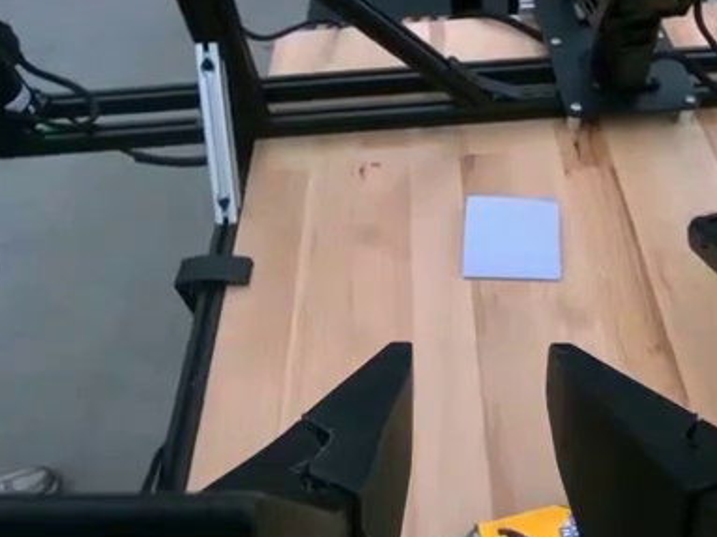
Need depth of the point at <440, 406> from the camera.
0.41 metres
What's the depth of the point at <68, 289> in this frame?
1.62 metres
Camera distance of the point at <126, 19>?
2.48 metres
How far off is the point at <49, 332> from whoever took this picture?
1.54 metres
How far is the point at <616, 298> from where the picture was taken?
0.44 metres
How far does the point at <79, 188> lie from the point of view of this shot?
1.85 metres
